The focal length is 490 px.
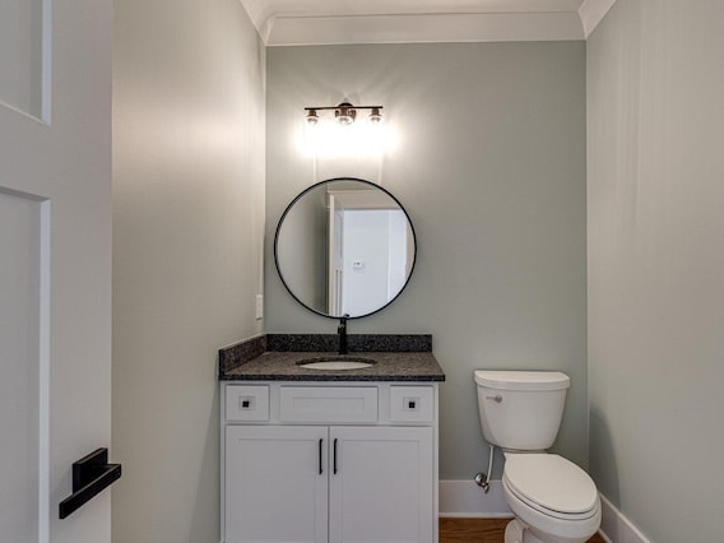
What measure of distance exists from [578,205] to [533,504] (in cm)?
148

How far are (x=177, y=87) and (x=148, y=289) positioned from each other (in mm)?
647

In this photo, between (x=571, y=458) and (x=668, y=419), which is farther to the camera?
(x=571, y=458)

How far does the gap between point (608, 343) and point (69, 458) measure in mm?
2212

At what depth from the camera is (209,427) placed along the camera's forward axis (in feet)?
6.11

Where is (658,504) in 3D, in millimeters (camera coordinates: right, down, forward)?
(1108, 869, 1820)

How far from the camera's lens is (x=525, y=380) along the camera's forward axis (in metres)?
2.28

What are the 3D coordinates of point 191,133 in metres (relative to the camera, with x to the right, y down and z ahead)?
(-0.56, -0.46, 1.63)

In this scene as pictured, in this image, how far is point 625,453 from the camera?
209 cm

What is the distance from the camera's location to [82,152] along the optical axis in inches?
29.0

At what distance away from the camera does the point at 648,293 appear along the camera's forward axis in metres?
1.89

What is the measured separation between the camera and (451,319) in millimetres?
2535

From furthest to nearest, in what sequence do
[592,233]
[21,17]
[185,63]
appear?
[592,233] > [185,63] > [21,17]

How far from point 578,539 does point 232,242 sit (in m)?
1.70

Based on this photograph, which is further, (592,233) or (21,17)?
(592,233)

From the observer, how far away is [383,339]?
253cm

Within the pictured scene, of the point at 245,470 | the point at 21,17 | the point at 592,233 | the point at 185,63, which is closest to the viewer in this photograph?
the point at 21,17

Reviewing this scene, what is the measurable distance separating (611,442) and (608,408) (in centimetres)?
15

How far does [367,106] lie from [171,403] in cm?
178

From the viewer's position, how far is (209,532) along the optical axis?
184cm

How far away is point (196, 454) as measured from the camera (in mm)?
1726

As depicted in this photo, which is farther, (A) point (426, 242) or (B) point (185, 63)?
(A) point (426, 242)

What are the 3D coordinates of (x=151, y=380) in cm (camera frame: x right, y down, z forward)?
(-59, 31, 137)
